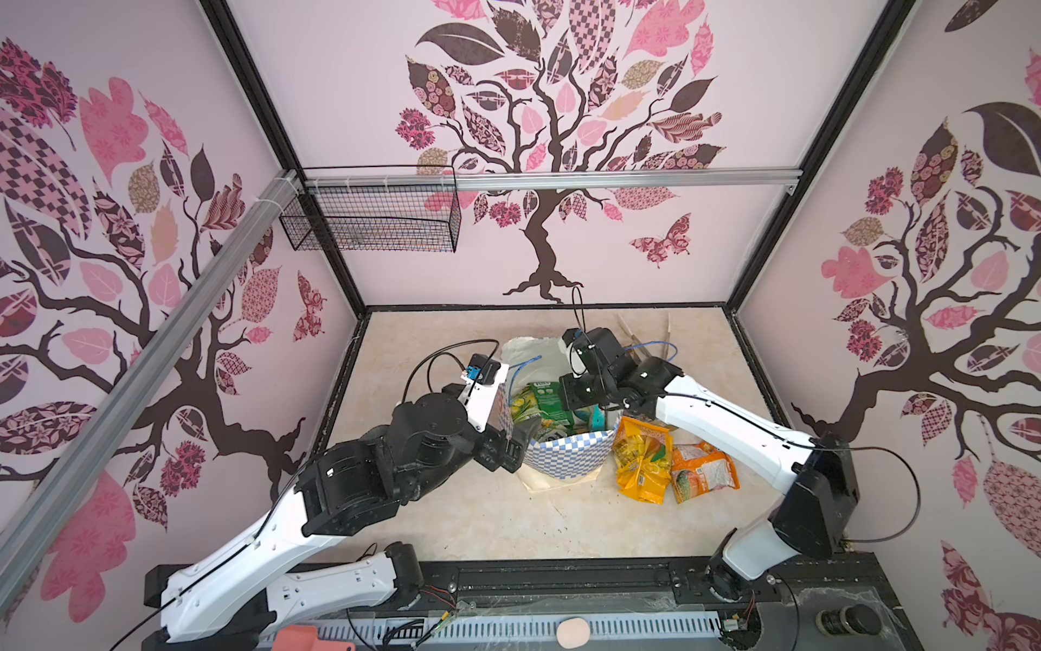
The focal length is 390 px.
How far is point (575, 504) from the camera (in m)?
0.863
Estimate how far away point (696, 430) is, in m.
0.531
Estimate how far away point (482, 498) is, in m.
0.873
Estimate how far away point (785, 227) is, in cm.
102.4
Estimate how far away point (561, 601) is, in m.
0.744
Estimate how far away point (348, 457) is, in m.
0.404
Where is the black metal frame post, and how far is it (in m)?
(257, 87), 0.768 m
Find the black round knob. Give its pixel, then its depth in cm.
(860, 618), 63.7 cm
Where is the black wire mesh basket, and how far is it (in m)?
(382, 205), 0.957 m
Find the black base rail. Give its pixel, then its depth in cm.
(775, 617), 72.6 cm
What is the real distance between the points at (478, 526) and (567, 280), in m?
0.740
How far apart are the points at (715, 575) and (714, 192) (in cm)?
86.1
